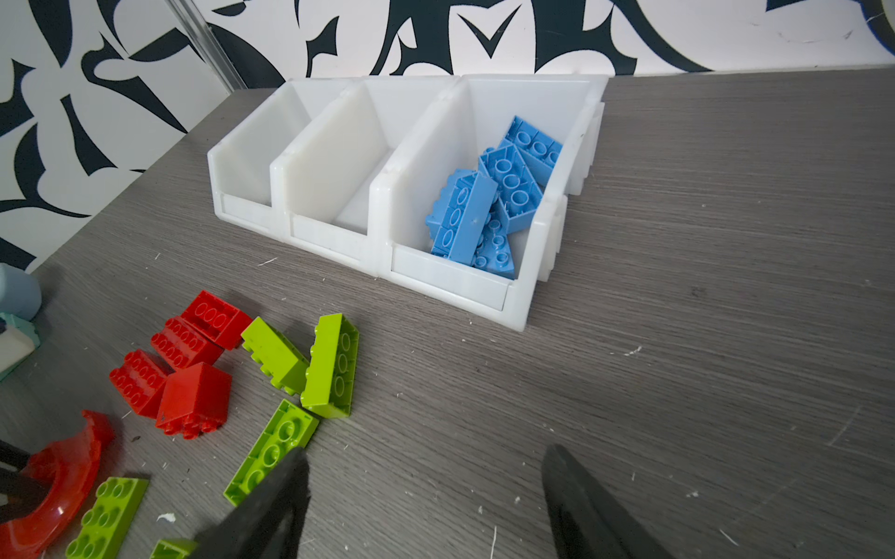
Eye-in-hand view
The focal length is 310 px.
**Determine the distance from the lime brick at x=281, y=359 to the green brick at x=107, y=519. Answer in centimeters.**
16.1 centimetres.

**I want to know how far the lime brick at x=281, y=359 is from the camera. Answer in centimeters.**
23.0 centimetres.

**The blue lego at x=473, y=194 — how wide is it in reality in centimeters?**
3.3 centimetres.

